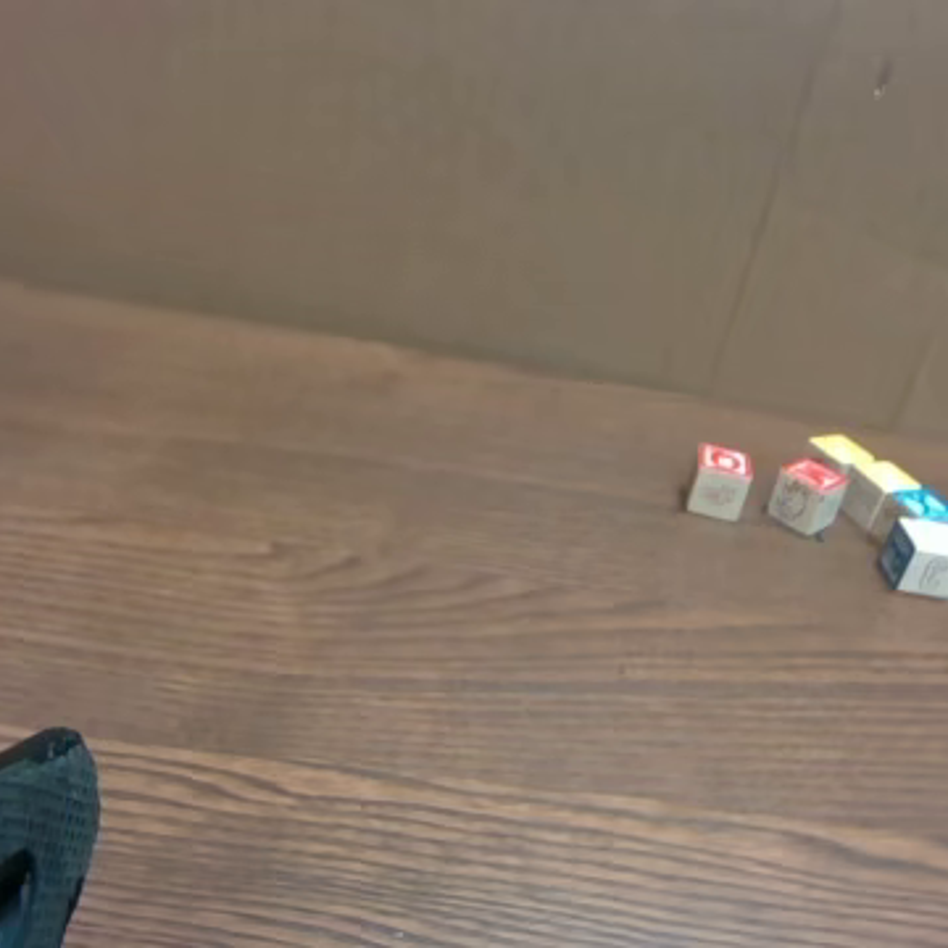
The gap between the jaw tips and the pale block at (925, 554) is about 40.0 centimetres.
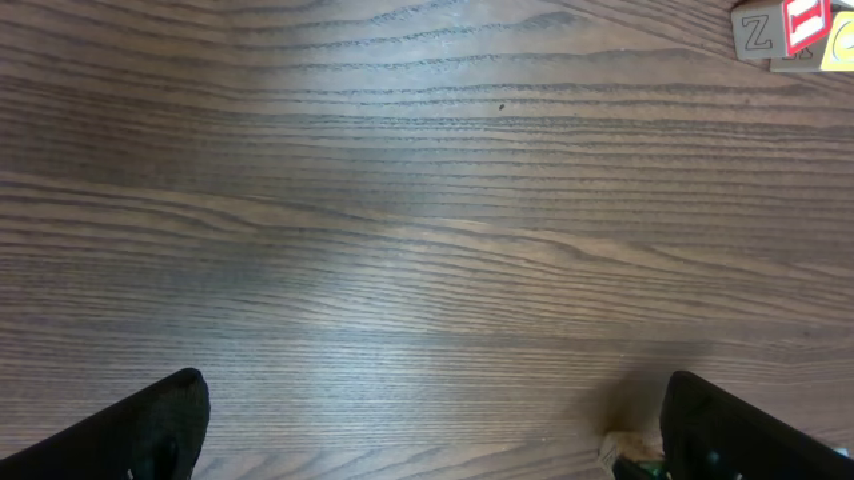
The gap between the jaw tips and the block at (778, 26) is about 27.4 centimetres.
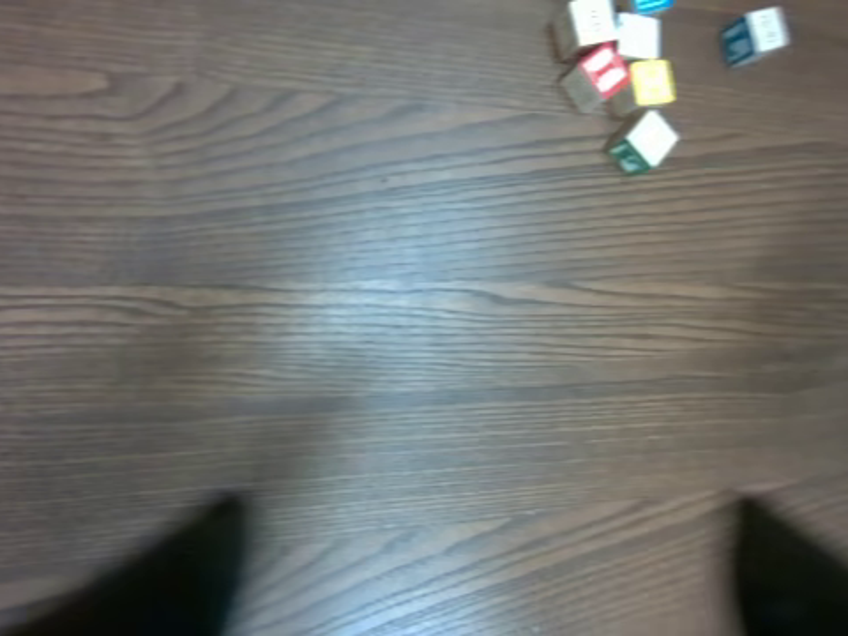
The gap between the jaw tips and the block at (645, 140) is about 35.8 centimetres.
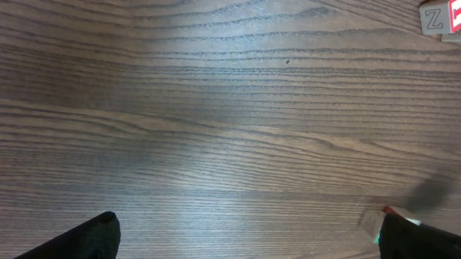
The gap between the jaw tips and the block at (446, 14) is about 27.3 centimetres.
